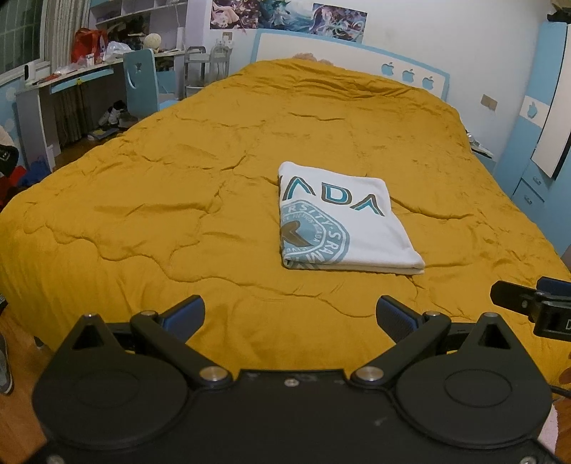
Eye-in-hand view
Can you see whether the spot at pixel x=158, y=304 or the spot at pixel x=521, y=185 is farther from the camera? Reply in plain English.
Ranking the spot at pixel x=158, y=304 and the spot at pixel x=521, y=185 by depth, the farther comes out as the spot at pixel x=521, y=185.
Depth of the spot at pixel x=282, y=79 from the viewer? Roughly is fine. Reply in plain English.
In this image, the depth of the spot at pixel x=282, y=79 is roughly 1.4m.
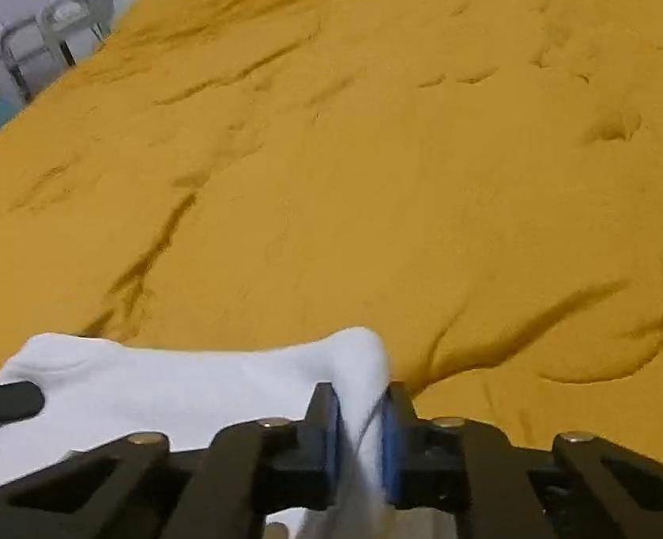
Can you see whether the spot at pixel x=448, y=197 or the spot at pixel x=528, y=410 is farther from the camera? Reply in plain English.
Ranking the spot at pixel x=448, y=197 and the spot at pixel x=528, y=410 by depth, the farther comes out as the spot at pixel x=448, y=197.
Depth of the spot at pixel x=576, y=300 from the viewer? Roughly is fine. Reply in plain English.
In this image, the depth of the spot at pixel x=576, y=300 is roughly 0.2m.
